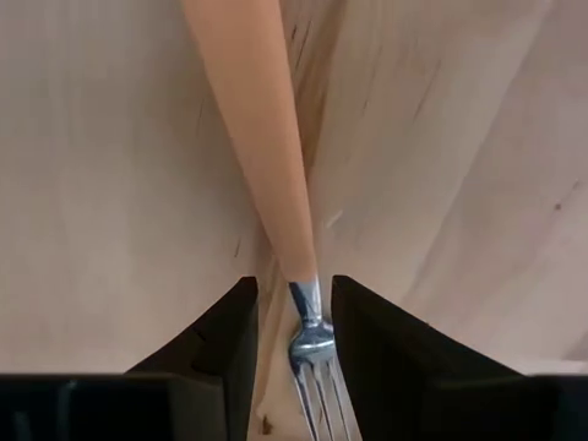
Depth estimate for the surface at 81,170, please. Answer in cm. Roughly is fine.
around 10 cm
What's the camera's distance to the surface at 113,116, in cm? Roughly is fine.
around 9 cm
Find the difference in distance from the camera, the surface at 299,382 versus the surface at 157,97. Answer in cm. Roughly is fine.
around 6 cm
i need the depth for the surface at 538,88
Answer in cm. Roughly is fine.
around 10 cm
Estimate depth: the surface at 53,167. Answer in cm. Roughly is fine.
around 9 cm
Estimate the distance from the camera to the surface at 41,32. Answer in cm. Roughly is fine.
around 8 cm
